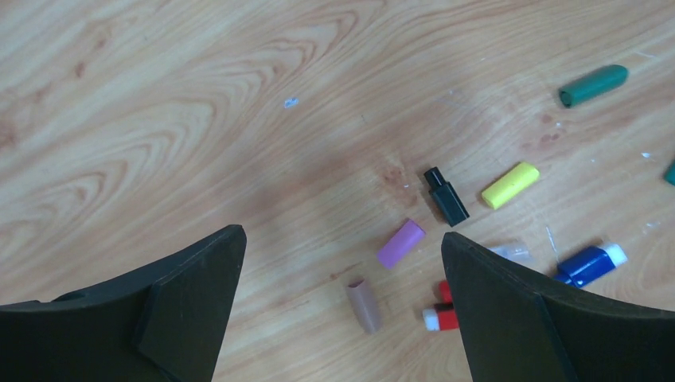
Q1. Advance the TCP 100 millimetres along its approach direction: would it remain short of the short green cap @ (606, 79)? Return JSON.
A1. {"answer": false}

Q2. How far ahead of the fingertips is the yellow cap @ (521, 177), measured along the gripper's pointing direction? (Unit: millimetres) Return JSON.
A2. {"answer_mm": 49}

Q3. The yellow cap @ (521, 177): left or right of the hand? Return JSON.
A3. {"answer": "right"}

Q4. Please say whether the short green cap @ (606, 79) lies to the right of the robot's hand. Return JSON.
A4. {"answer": true}

